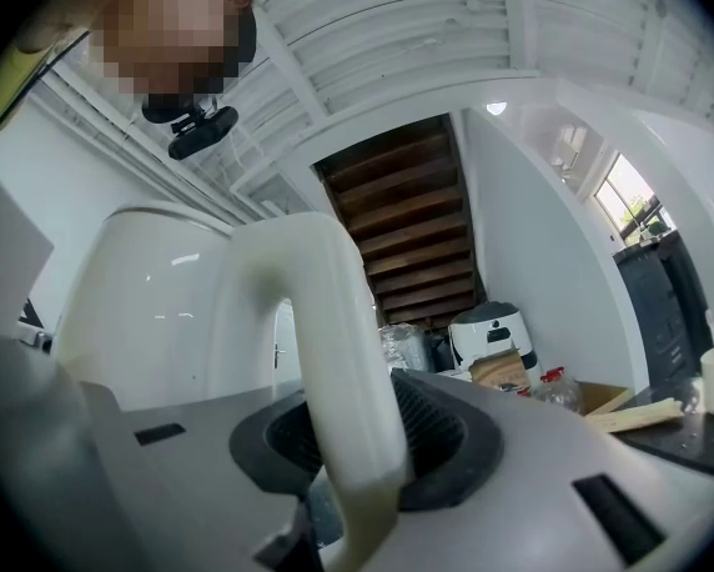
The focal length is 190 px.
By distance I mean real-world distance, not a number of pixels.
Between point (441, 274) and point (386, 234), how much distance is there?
79.7 cm

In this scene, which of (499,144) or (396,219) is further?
(396,219)

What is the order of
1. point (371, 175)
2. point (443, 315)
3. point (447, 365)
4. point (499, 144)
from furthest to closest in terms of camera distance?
point (443, 315) → point (447, 365) → point (371, 175) → point (499, 144)

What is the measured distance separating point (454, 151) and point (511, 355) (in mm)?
1648

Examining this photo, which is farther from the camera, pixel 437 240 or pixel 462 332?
pixel 437 240

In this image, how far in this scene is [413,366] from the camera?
4.426 ft

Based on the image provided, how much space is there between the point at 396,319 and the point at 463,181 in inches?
73.35

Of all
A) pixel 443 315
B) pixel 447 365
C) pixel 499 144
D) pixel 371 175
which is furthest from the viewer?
pixel 443 315

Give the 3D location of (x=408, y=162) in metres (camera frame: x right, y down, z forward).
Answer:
(0.471, -1.148, 1.525)

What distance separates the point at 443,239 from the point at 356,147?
1.316 metres

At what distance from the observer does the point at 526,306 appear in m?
1.141

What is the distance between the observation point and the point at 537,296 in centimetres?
95.9

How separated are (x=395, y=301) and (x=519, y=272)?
5.003 feet

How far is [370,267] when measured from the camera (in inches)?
87.00

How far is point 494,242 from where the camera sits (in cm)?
149.3

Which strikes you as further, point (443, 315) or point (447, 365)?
point (443, 315)

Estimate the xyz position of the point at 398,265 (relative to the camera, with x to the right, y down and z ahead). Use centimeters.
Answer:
(47.1, -23.3, 207.7)

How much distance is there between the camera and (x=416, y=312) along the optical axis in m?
2.466

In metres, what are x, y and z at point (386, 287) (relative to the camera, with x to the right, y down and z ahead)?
(0.367, 0.024, 2.331)

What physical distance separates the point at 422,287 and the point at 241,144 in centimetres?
255.5

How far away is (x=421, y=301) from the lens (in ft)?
7.598

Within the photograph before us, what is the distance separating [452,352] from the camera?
140.6 centimetres

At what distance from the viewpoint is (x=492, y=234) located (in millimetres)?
1492
